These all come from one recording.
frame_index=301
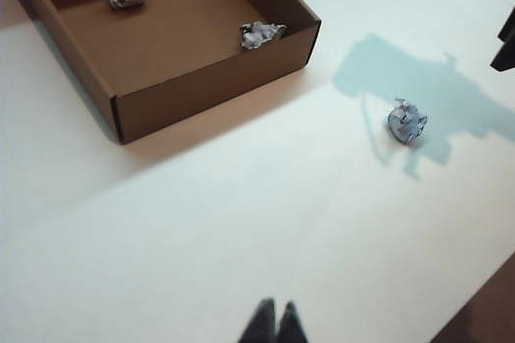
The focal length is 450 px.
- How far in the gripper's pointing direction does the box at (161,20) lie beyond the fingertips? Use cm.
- 40.5 cm
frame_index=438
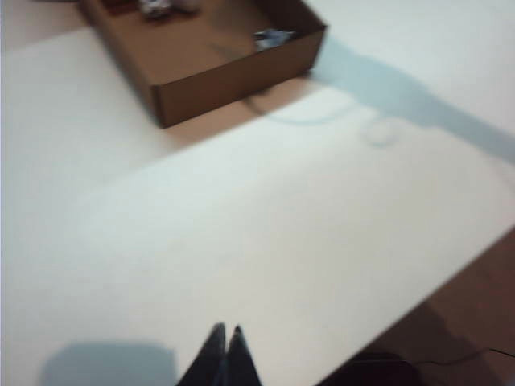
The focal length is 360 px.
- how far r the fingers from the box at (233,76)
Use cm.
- 32.3 cm
